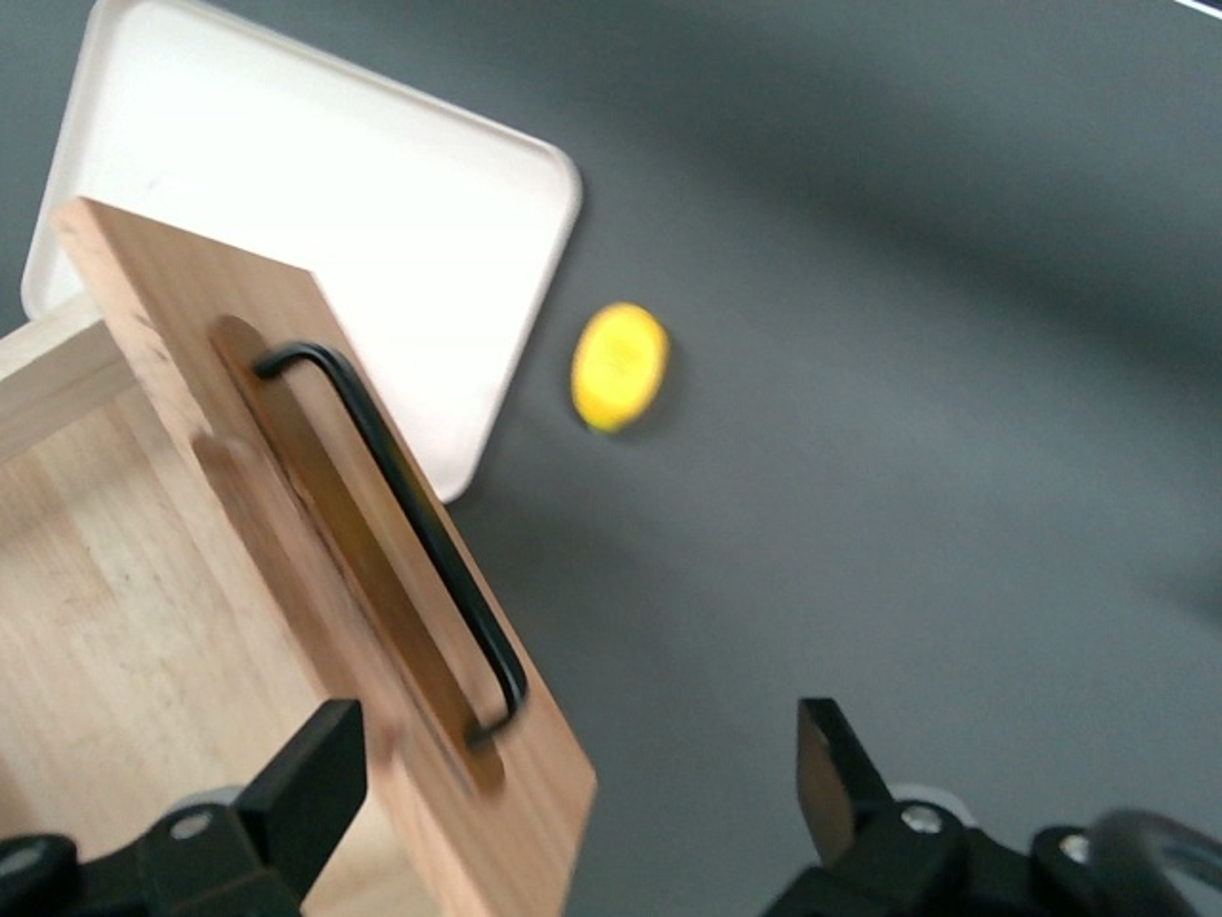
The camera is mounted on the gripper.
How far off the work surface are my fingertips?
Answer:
~38.3 cm
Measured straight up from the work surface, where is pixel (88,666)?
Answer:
~24.2 cm
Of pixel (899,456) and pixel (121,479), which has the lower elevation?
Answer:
Pixel (899,456)
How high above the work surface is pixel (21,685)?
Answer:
~24.1 cm
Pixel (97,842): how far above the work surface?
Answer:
~24.3 cm
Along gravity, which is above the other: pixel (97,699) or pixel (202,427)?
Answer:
Pixel (202,427)
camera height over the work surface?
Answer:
~52.8 cm
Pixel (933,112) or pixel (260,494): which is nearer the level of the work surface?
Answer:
Pixel (933,112)
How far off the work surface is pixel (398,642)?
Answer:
~34.8 cm
